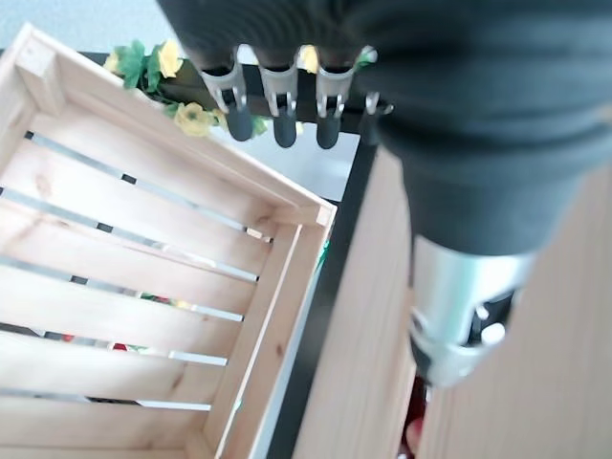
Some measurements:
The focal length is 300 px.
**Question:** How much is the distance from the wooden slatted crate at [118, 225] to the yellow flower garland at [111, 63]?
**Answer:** 18.5 centimeters

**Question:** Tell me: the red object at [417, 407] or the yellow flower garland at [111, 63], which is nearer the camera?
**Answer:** The red object

